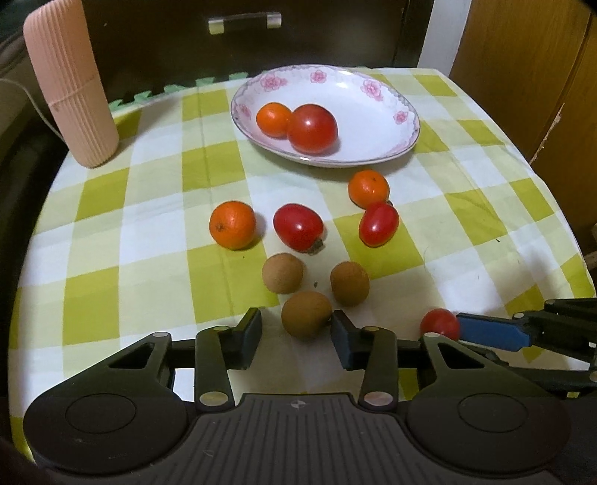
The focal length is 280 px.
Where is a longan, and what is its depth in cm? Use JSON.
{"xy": [305, 313], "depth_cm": 15.3}
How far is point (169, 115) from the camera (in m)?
0.276
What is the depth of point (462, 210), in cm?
22.5
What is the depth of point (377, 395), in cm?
6.2
